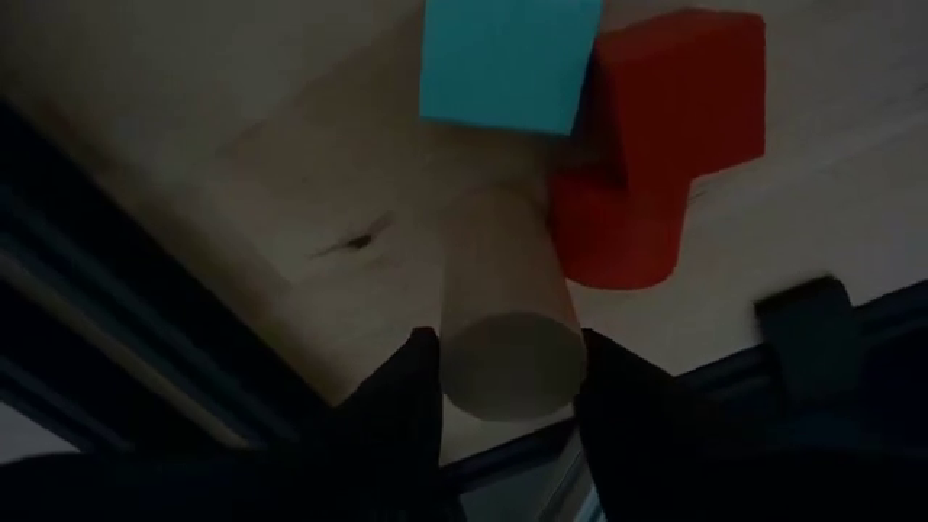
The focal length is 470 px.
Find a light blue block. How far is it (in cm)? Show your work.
Location: (508, 48)
Opposite edges: (422, 55), (584, 67)
Apparent size = sqrt((584 - 422)^2 + (67 - 55)^2) = 162 px
Actual size ≈ 3.3 cm
Distance from the camera = focal length * actual size / apparent size = 470 * 3.3 / 162 = 9.6 cm
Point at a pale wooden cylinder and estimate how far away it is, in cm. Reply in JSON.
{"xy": [514, 353], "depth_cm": 8.9}
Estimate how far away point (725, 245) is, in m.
0.142
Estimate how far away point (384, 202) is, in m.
0.137
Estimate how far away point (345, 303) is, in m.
0.158
